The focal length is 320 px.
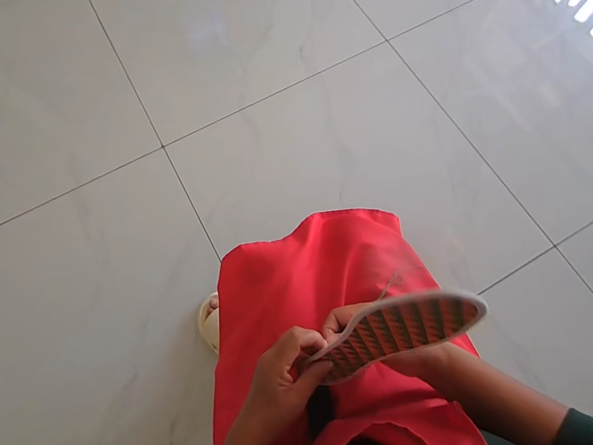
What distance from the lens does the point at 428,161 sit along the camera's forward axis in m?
0.927

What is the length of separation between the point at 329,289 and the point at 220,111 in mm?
744

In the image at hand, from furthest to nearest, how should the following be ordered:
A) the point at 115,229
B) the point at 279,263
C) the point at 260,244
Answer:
the point at 115,229 → the point at 260,244 → the point at 279,263

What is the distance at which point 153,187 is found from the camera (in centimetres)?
92.6

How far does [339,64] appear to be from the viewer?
1.007 metres

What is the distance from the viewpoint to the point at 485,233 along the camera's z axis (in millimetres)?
941

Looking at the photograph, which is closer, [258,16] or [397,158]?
[397,158]

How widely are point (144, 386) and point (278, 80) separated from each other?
914 mm

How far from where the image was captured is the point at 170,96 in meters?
1.020

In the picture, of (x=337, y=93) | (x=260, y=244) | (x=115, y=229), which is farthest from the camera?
(x=337, y=93)

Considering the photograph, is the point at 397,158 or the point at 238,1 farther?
the point at 238,1

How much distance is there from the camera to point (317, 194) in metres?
0.923

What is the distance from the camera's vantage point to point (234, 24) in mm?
1095

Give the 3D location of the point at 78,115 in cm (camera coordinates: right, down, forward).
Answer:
(-77.5, -38.0, 114.2)

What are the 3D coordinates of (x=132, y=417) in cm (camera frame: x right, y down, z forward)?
(-38.3, 45.4, 74.9)

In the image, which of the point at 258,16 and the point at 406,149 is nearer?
the point at 406,149

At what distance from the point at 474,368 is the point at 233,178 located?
2.449 ft

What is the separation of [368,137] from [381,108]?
10.6cm

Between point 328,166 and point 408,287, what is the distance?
1.757 feet

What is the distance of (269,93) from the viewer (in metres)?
0.978

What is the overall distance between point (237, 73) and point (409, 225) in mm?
712

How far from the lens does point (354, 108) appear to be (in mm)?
967

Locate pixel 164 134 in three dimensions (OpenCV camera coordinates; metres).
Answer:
(-0.400, -0.267, 0.974)
